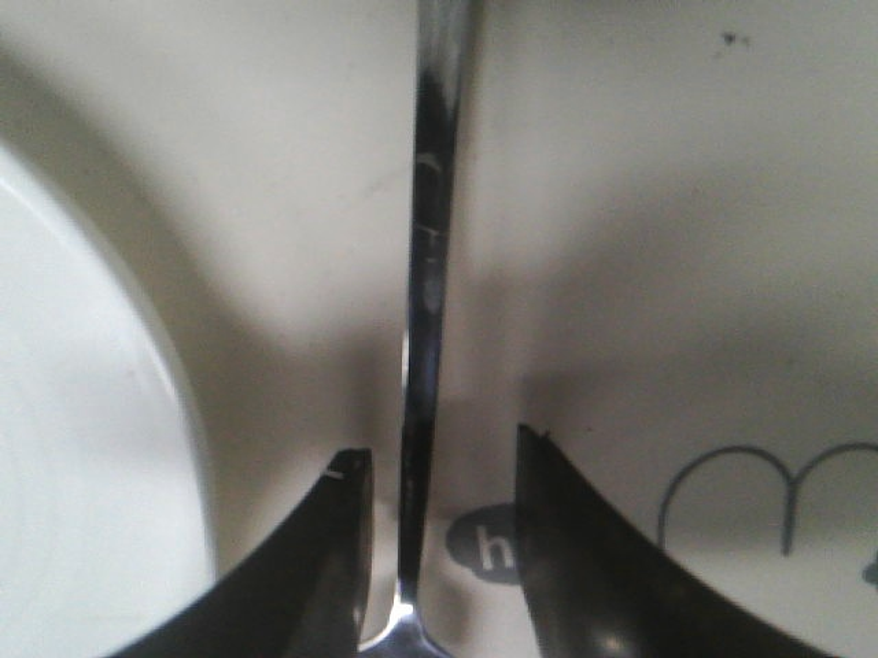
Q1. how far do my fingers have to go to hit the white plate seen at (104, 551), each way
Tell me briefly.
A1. Approximately 6.9cm to the left, 2.2cm down and 1.2cm forward.

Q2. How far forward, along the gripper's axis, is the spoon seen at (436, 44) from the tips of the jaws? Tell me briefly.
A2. Approximately 2.5cm.

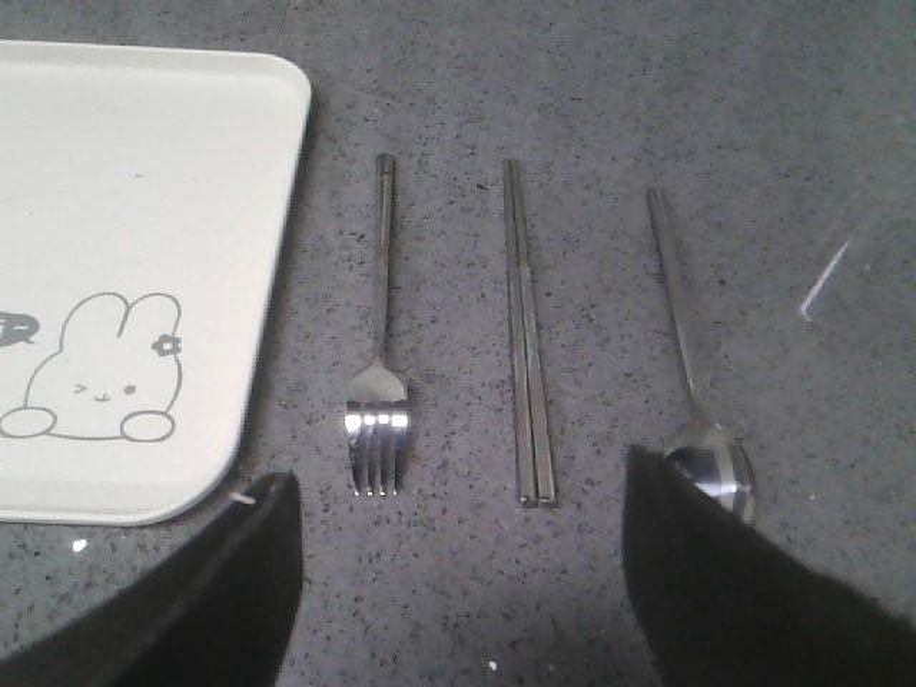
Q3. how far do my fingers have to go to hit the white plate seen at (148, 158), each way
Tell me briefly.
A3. Approximately 16.0cm to the left, 2.5cm up and 26.8cm forward.

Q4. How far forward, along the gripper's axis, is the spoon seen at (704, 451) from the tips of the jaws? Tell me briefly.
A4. Approximately 14.9cm.

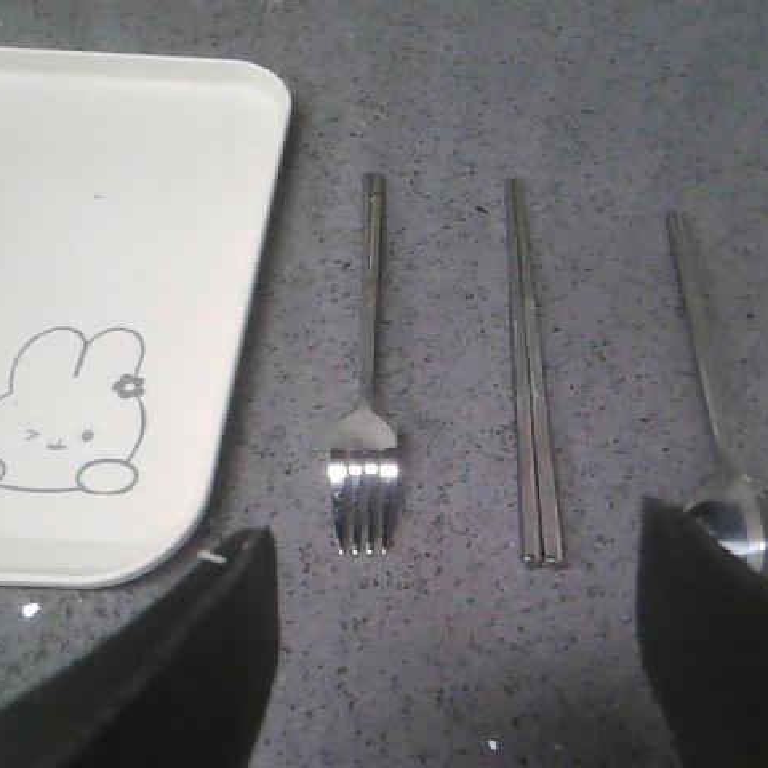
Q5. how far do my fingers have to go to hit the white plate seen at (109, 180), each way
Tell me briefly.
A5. Approximately 15.8cm to the left, 2.4cm up and 26.6cm forward.

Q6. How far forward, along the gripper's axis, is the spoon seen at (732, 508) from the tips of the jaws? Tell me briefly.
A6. Approximately 14.8cm.

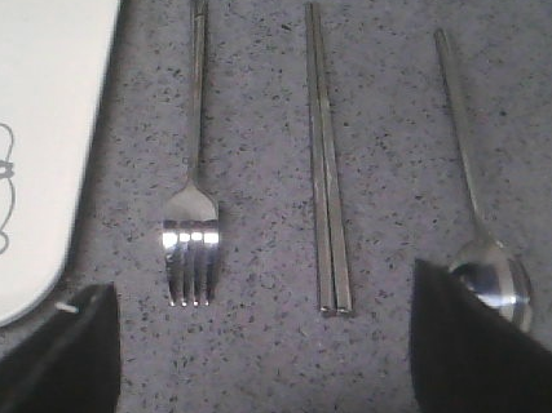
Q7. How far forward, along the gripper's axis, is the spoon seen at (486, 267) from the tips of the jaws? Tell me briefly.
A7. Approximately 14.8cm.

